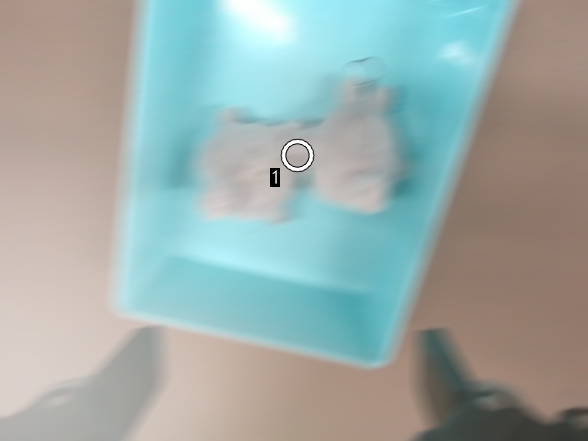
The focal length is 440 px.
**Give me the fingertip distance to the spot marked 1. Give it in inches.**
9.5 inches

